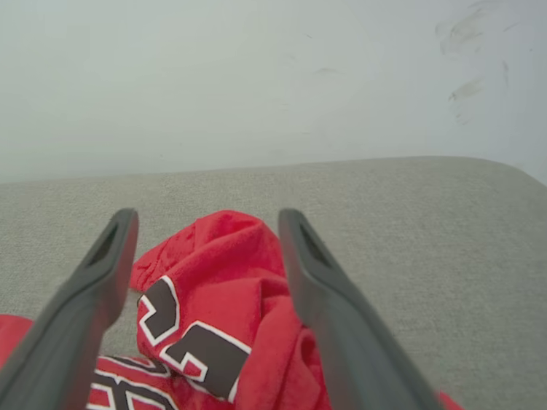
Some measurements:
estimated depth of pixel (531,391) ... 0.23m
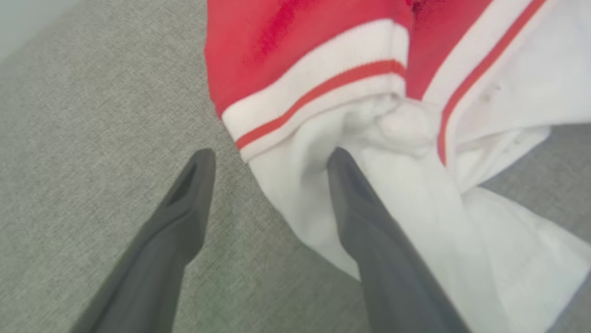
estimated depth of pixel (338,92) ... 0.09m
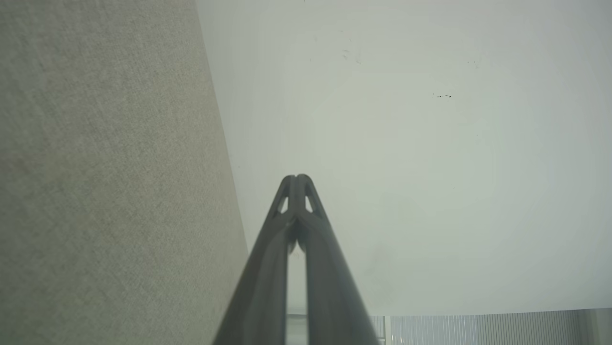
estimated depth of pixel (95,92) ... 0.15m
